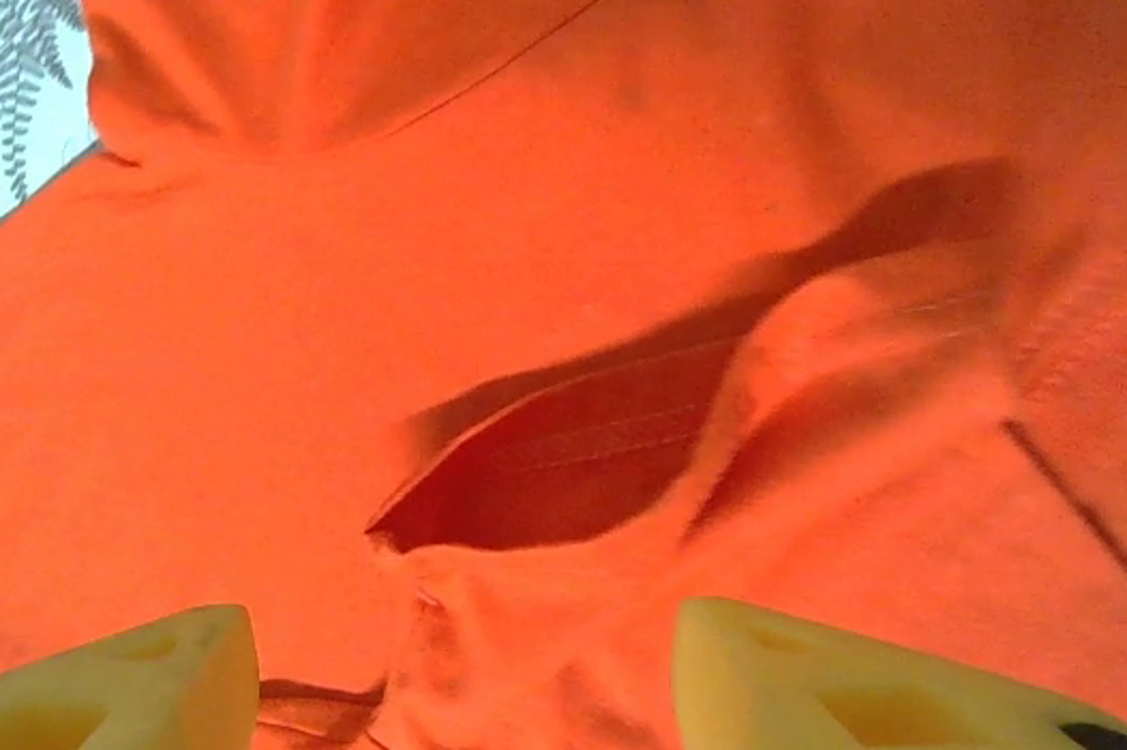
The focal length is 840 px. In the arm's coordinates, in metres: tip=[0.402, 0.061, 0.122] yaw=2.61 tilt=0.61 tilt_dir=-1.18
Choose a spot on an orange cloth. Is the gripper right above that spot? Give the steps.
Orange cloth: at (701, 123)
Where the gripper would land: (657, 472)
Error right in the picture ≈ 0.002 m
Error up in the picture ≈ 0.069 m
Picture right, in the arm's axes = (cos(yaw), sin(yaw)) = (cos(2.61), sin(2.61)) = (-0.862, 0.507)
Picture up, in the arm's axes = (-sin(yaw), cos(yaw)) = (-0.507, -0.862)
Move = error right × picture right + error up × picture up = 0.002 × (-0.862, 0.507) + 0.069 × (-0.507, -0.862) = (-0.037, -0.058) m
New position = tip + move = (0.402, 0.061) + (-0.037, -0.058) = (0.365, 0.003) m
Length of the move = √((-0.037)² + (-0.058)²) = 0.069 m
Lined up (within 0.02 m)? 0.069 ≥ 0.02, so no
